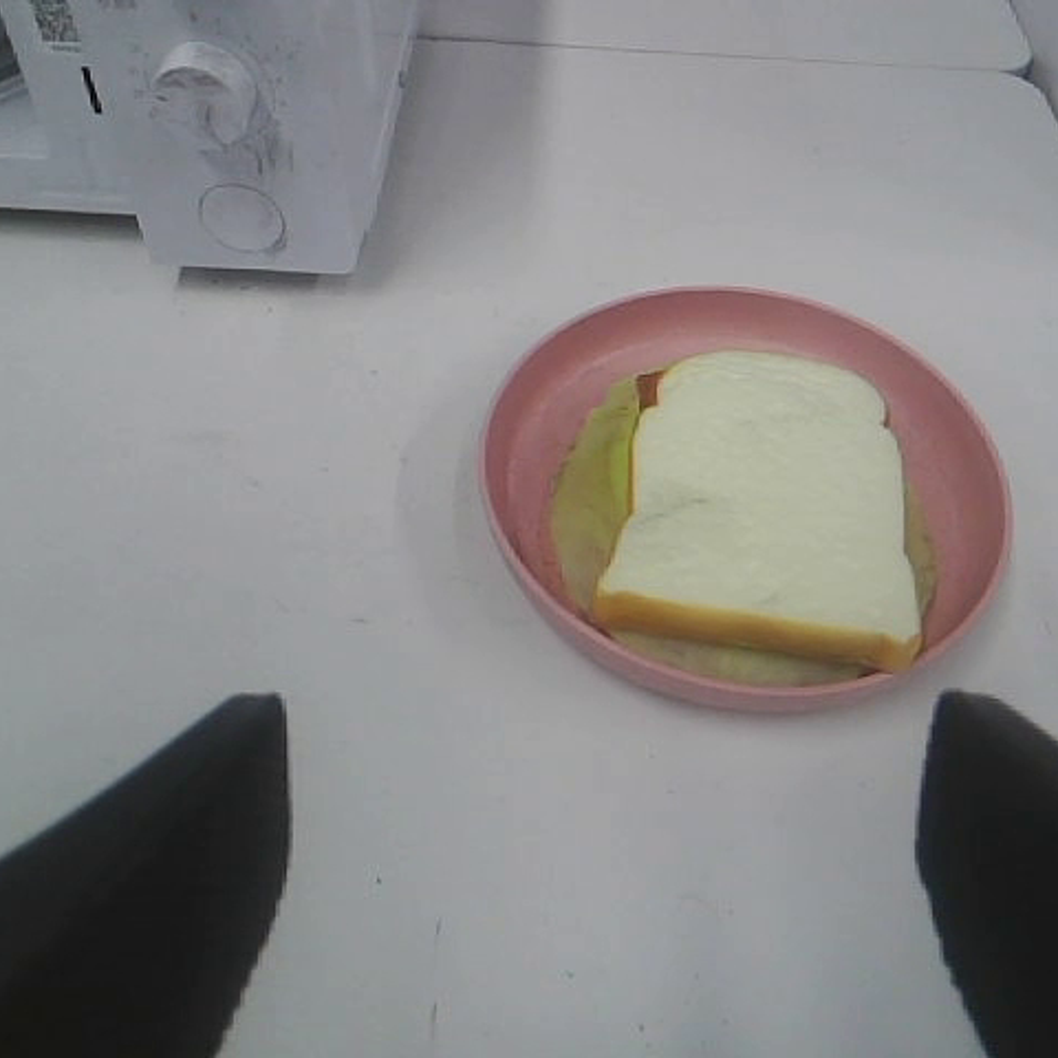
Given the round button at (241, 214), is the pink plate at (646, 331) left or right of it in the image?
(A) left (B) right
(B)
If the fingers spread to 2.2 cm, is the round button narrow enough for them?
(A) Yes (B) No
(B)
